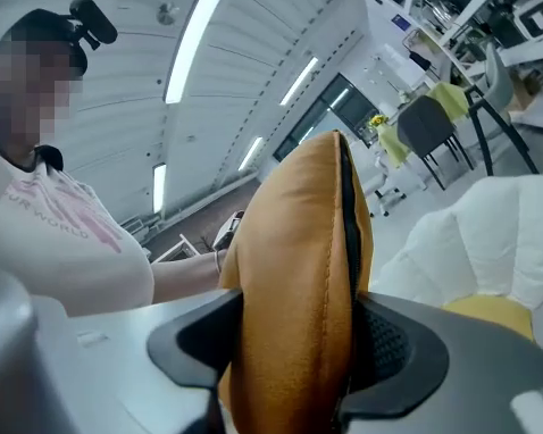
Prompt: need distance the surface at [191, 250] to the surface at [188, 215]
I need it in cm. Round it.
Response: Around 115 centimetres.

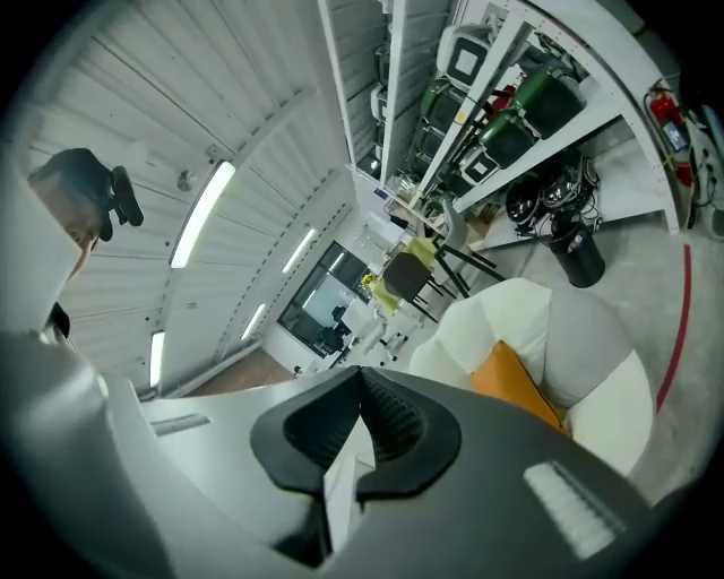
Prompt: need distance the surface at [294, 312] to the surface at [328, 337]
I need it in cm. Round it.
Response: Around 117 centimetres.

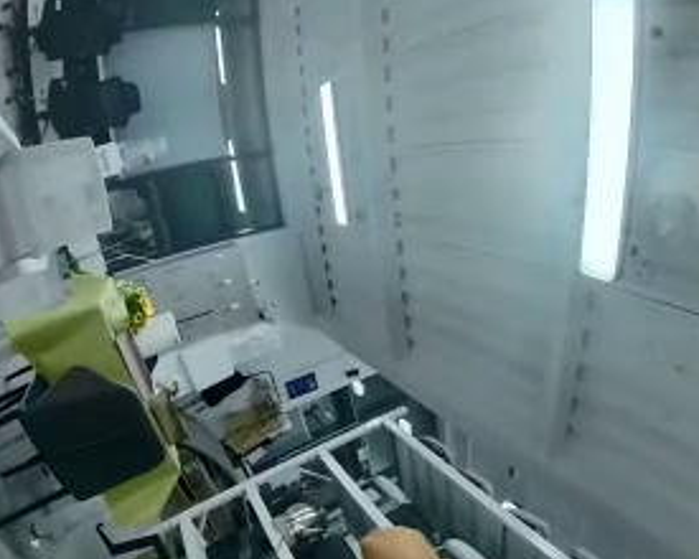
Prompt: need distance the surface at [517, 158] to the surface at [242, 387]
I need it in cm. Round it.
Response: Around 412 centimetres.

